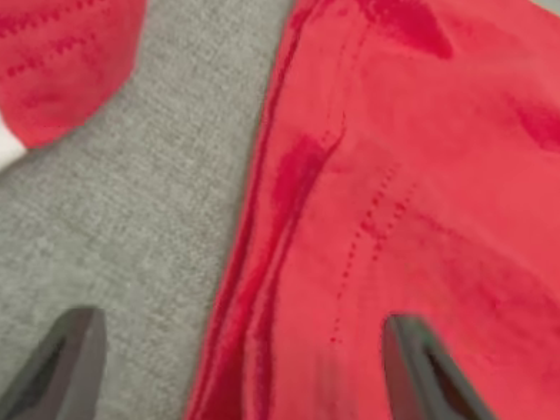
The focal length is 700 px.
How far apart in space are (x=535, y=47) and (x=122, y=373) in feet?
0.561

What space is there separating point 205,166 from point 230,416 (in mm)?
48

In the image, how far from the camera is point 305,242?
127mm

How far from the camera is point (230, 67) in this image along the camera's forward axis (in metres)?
0.150

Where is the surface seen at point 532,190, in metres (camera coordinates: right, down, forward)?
(0.063, -0.004, 0.185)

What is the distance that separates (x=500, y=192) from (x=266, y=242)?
0.076m

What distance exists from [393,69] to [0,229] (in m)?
0.105

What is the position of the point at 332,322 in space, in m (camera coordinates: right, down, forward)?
(0.009, 0.020, 0.124)

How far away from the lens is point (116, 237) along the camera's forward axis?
0.369ft

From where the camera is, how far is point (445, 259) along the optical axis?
0.146 metres

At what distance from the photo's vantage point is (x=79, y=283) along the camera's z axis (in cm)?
10.5

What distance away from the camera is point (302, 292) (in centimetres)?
12.1

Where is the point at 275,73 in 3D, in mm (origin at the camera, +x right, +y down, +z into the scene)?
(-1, -29, 154)

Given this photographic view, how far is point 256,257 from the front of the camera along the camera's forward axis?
12.1 centimetres

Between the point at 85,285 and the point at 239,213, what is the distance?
0.114 feet

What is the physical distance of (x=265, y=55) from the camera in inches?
6.25

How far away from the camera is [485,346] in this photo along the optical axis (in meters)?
0.143
